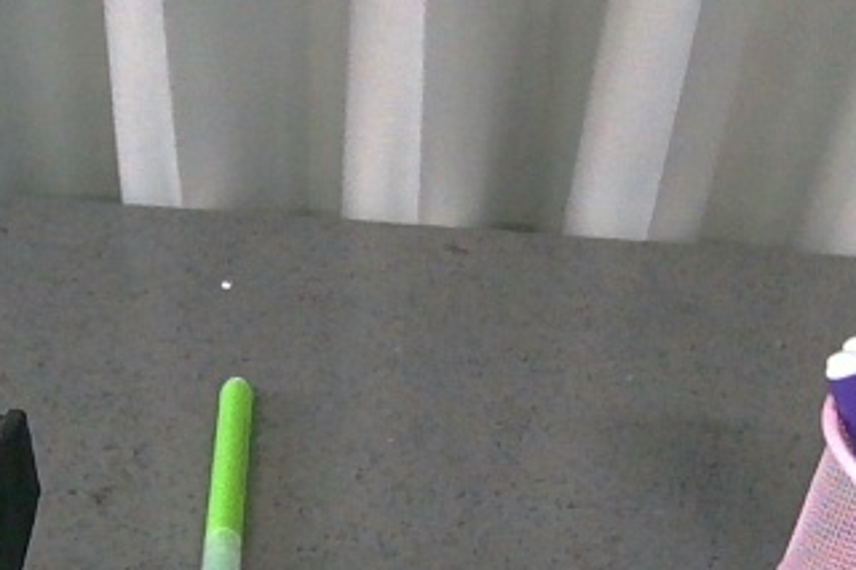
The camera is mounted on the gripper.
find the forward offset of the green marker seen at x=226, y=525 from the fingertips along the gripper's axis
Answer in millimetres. ~248 millimetres
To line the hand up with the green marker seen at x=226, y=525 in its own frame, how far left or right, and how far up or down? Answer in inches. 2.5 inches to the left and 10.2 inches down
